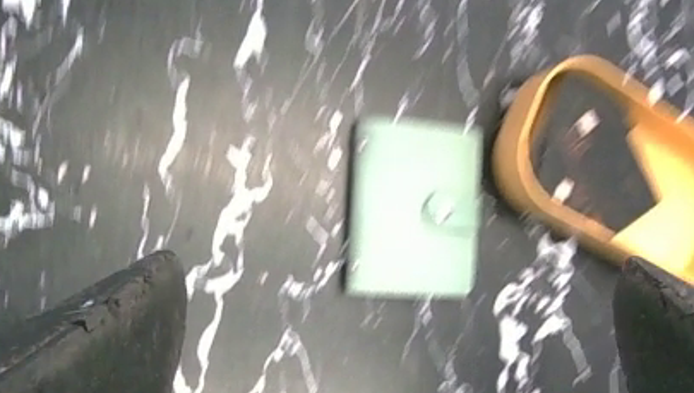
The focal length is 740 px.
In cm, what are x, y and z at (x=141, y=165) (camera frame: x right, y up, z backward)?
(-11.2, 1.7, -41.6)

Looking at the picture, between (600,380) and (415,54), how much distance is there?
25.8cm

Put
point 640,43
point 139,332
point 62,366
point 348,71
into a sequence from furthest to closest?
point 640,43
point 348,71
point 139,332
point 62,366

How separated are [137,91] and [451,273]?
0.697ft

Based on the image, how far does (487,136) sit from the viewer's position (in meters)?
0.486

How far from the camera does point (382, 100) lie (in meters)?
0.464

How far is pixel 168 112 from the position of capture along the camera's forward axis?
16.62 inches

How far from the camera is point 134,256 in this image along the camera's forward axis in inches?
16.27

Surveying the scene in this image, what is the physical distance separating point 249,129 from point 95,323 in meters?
0.334

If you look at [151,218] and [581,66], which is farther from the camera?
[581,66]

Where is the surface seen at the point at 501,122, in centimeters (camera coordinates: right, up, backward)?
(10.3, 4.9, -48.5)

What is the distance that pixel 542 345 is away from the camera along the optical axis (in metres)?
0.492

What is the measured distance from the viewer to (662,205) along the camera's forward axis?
1.696 ft

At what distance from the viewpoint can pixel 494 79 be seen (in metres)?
0.490

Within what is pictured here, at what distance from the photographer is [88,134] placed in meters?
0.409

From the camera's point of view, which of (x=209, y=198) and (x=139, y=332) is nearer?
(x=139, y=332)

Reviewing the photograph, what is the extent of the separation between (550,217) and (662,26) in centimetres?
19.1

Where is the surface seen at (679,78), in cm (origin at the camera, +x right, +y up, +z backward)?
(25.4, 9.0, -54.3)

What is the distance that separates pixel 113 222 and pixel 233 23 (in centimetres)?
13.2

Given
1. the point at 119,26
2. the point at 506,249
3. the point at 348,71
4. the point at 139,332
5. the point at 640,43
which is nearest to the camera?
the point at 139,332

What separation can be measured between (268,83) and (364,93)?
0.197 feet

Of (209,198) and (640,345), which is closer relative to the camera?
(640,345)

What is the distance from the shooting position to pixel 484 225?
1.583ft
